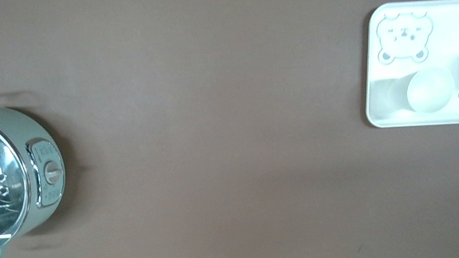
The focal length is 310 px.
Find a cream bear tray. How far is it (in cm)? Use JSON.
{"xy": [416, 85], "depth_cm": 50.1}
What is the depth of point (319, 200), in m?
0.631
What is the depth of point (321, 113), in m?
0.599
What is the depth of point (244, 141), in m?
0.610
